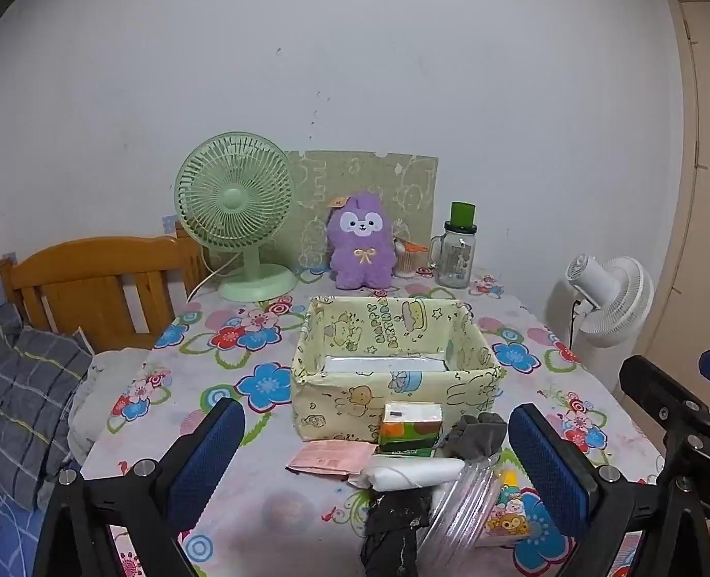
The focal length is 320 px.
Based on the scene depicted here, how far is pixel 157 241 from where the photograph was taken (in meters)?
0.68

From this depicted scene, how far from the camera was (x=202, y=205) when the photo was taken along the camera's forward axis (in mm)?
485

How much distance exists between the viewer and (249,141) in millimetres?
464

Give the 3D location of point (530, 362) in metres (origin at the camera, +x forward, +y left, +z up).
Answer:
(0.430, -0.270, -0.112)

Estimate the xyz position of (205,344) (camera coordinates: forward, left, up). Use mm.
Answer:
(465, 240, -86)

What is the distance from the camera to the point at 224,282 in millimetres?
641

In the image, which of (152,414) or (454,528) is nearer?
(454,528)

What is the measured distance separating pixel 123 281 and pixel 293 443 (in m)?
0.75

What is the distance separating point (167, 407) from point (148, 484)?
13.70 inches

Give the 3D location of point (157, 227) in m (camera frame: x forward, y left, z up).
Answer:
(0.697, 0.509, 0.163)

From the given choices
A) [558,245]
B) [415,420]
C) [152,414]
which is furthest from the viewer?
[558,245]

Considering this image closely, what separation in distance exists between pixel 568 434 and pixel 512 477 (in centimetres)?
12.8

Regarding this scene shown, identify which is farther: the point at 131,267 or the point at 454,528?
the point at 131,267

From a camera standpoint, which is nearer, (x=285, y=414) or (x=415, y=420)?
(x=415, y=420)

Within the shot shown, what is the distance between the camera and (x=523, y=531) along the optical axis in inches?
6.90

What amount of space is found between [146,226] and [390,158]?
0.64 m

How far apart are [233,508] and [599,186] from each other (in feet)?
3.75

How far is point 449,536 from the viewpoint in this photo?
0.587 feet

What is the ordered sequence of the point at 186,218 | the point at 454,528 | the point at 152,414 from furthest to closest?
the point at 186,218 > the point at 152,414 > the point at 454,528

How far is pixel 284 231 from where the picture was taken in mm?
746

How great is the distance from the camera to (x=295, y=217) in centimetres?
73.4

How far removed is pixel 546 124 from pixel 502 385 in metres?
0.72

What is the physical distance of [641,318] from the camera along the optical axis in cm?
57.4
